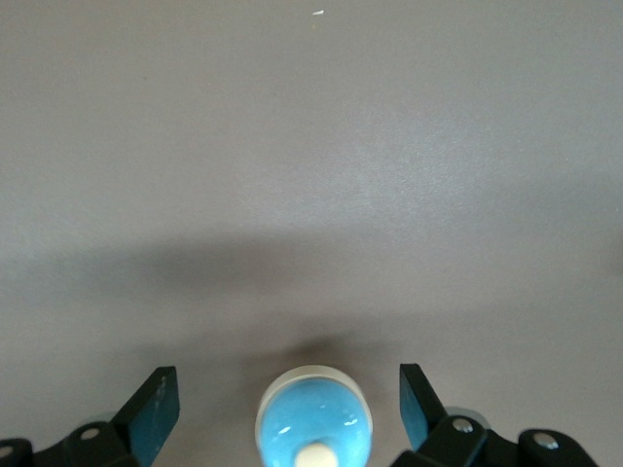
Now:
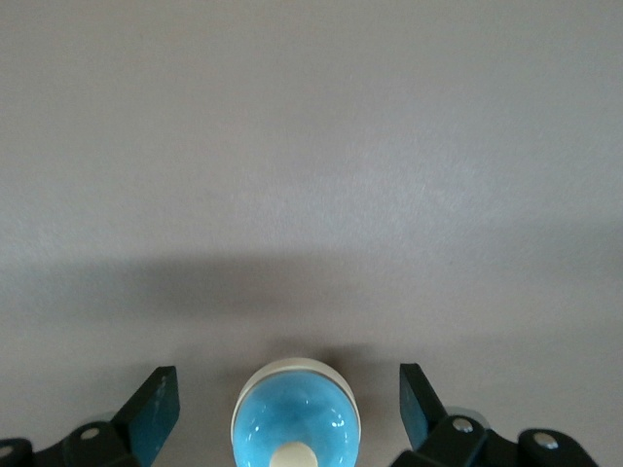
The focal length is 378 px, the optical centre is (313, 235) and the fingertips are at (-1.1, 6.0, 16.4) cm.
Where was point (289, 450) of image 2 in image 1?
[311, 451]
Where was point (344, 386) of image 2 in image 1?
[353, 387]
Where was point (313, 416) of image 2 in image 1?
[329, 419]
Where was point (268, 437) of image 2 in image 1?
[291, 439]
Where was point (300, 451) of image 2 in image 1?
[320, 451]
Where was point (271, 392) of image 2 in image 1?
[290, 399]
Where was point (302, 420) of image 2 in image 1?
[320, 423]
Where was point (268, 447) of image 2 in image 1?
[292, 448]
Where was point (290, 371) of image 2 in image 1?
[306, 379]
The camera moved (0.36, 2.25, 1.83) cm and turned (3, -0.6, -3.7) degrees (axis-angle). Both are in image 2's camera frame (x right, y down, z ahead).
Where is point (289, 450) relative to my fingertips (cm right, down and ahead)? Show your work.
In image 1: (311, 451)
Lens distortion: small
Without the rotation = (311, 451) rotated by (-3, 0.6, 3.7) degrees = (300, 478)
Disparity in y = 478 - 450 = 28 px
Pixels from centre = 478 - 235 = 243 px
Depth = (focal length × move down - pixels from centre × move ahead) / disparity = (378 × 2.25 - 243 × 1.83) / 28 = (850.5 - 444.69) / 28 = 405.81 / 28 = 14.5 cm
Right of the camera ≈ -0.9 cm
Down from the camera ≈ 8.4 cm
From the fingertips = (right, down, depth) - fingertips = (-0.9, 8.4, 14.5) - (-1.1, 6.0, 16.4) = (0.2, 2.4, -1.9) cm
Between the fingers? no
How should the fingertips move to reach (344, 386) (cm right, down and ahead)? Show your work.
In image 1: (353, 387)
Lens distortion: small
Without the rotation = (353, 387) rotated by (-3, 0.6, 3.7) degrees = (347, 413)
Disparity in y = 413 - 386 = 27 px
Pixels from centre = 413 - 235 = 178 px
Depth = (focal length × move down - pixels from centre × move ahead) / disparity = (378 × 2.25 - 178 × 1.83) / 27 = (850.5 - 325.74) / 27 = 524.76 / 27 = 19.4 cm
Right of the camera = (x - centre x) × depth / focal length = (344 - 313) × 19.4 / 378 = 1.6 cm
Down from the camera = (y - centre y) × depth / focal length = (386 - 235) × 19.4 / 378 = 7.7 cm
From the fingertips = (right, down, depth) - fingertips = (1.6, 7.7, 19.4) - (-1.1, 6.0, 16.4) = (2.7, 1.7, 3.0) cm
Between the fingers? no
